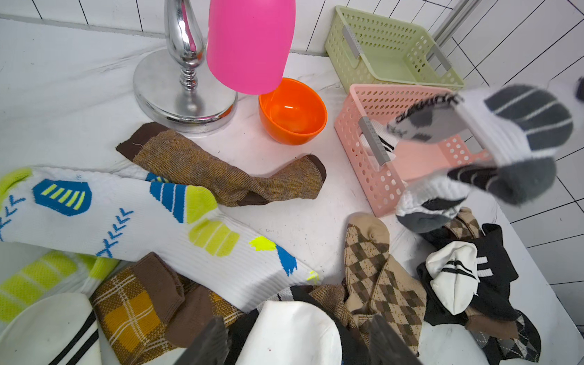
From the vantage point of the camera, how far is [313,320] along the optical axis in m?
0.217

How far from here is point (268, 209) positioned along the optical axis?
0.331 m

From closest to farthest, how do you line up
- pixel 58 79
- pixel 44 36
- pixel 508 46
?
1. pixel 58 79
2. pixel 44 36
3. pixel 508 46

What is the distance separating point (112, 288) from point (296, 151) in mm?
292

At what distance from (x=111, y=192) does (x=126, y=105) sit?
0.463ft

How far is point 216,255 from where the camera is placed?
25.6cm

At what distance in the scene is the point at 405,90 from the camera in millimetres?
463

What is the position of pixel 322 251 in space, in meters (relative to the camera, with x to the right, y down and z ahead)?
(0.043, 0.093, 0.331)

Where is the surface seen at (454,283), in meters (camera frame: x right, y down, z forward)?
(0.228, 0.134, 0.328)

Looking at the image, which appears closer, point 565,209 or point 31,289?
point 31,289

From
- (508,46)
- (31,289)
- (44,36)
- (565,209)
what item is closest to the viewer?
(31,289)

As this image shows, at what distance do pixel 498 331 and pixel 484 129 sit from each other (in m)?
0.293

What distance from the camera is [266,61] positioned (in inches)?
8.76

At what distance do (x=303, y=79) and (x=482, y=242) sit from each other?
0.417 m

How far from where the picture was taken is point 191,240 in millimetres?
255

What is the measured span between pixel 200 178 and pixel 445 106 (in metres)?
0.265

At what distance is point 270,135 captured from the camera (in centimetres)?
36.4

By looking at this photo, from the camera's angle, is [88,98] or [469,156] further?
[469,156]

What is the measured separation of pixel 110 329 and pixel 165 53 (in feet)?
1.156

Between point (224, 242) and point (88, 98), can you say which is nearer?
point (224, 242)

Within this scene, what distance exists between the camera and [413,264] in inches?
14.80

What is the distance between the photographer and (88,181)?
25.0cm

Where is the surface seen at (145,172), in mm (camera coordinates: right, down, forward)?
(-176, -10, 279)
